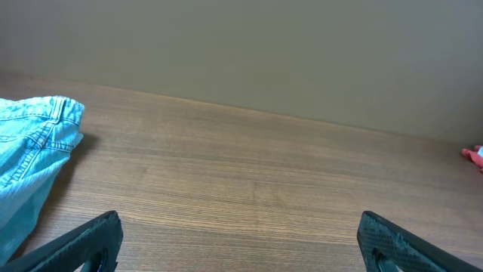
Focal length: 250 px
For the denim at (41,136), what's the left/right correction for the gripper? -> Left by 24.9 cm
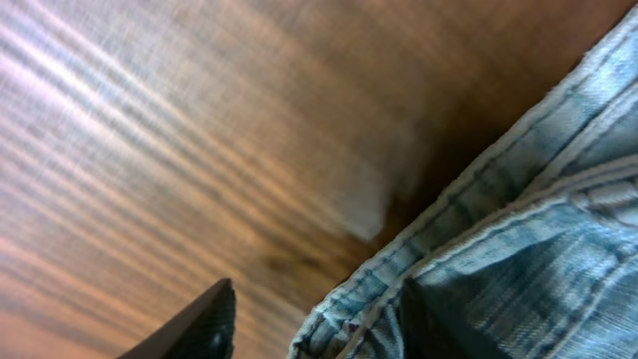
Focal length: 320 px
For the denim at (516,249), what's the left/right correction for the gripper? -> Right by 6.0 cm
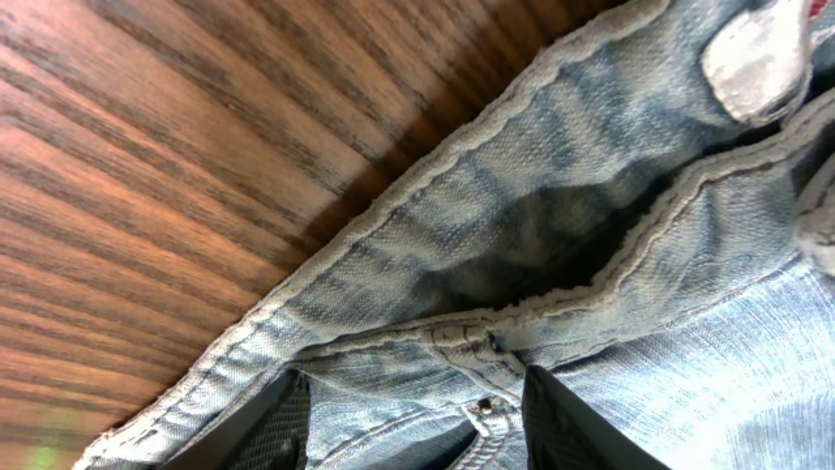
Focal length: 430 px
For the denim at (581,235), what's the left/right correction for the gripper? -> Right by 3.2 cm
